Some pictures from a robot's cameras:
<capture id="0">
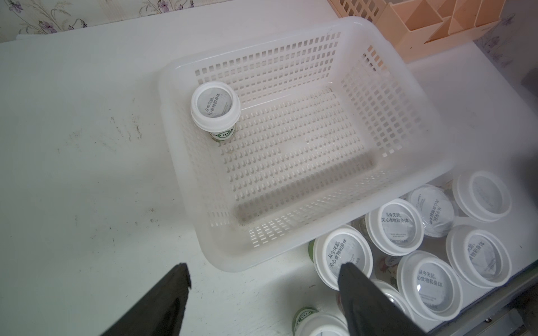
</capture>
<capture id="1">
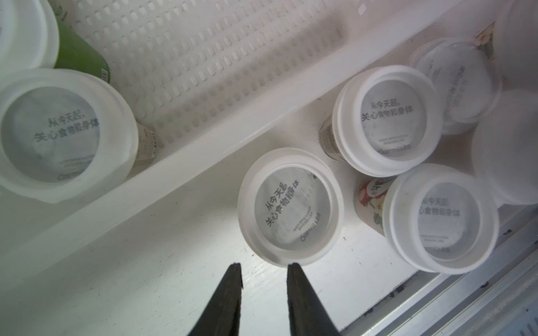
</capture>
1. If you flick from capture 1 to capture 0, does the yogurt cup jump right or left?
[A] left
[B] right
A
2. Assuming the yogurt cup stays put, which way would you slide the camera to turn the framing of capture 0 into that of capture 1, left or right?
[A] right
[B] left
B
